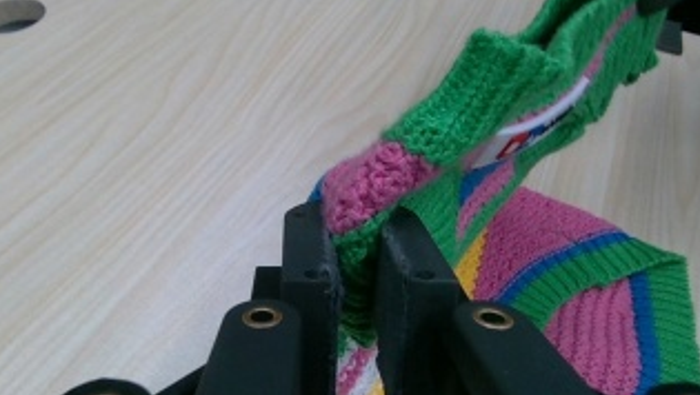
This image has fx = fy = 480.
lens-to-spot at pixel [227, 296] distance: 210 mm
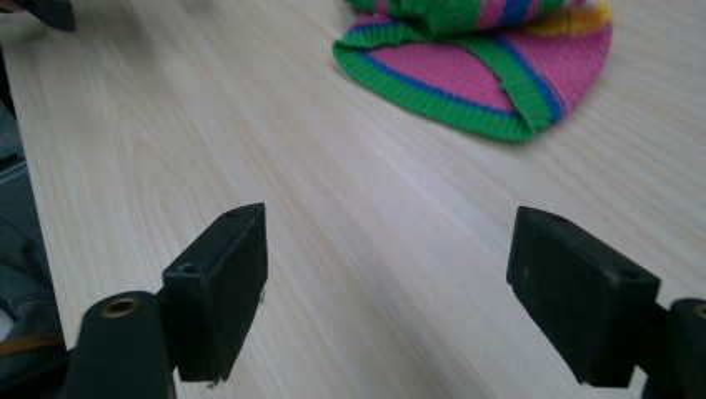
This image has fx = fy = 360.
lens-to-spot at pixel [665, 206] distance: 173 mm
